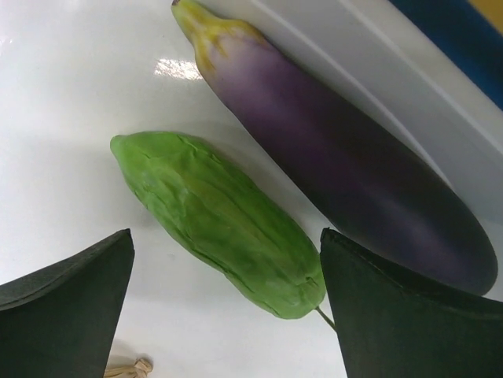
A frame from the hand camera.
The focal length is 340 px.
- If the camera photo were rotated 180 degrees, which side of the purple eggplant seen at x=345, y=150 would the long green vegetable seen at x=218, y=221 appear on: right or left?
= right
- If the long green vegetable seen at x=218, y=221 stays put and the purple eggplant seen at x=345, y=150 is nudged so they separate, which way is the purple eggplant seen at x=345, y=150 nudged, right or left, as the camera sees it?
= right
